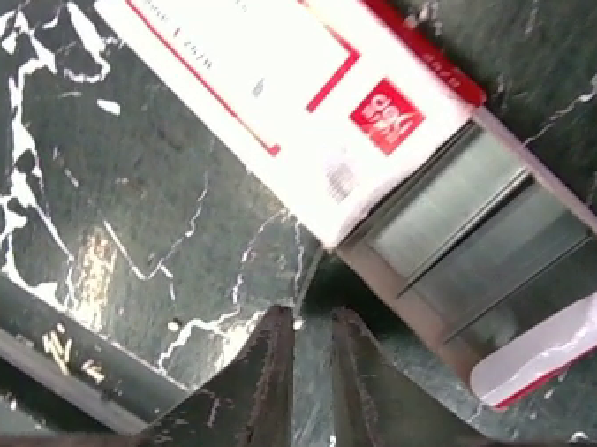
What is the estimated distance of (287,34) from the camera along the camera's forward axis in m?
0.12

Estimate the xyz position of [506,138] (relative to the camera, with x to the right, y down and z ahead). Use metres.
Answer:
(0.036, -0.015, 0.120)

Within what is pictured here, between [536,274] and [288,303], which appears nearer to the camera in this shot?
[536,274]

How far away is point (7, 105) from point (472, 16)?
0.12 meters

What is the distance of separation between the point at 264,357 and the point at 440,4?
2.66 inches

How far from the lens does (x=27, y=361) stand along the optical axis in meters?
0.22

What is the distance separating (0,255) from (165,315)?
0.06 m

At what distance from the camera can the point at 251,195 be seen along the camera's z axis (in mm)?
151

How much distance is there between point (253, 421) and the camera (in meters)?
0.09

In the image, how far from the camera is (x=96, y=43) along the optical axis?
15.5cm

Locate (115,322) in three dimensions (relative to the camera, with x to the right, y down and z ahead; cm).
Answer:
(-4.8, 2.6, 18.3)

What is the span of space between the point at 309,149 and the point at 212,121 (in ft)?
0.07

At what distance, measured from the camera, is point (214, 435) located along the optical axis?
3.21 inches

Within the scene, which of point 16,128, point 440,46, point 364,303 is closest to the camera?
point 440,46

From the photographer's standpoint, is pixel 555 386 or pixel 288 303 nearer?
pixel 555 386

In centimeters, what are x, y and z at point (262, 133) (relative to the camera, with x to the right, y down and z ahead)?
(-0.7, -1.7, 13.1)

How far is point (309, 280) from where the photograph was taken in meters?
0.15

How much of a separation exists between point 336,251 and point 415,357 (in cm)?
3.0

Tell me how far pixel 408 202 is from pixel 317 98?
1.04 inches

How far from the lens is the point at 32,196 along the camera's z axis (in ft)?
0.59

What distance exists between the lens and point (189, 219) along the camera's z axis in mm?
161

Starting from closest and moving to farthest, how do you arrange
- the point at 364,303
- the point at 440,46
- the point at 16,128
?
the point at 440,46 → the point at 364,303 → the point at 16,128

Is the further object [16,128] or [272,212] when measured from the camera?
[16,128]
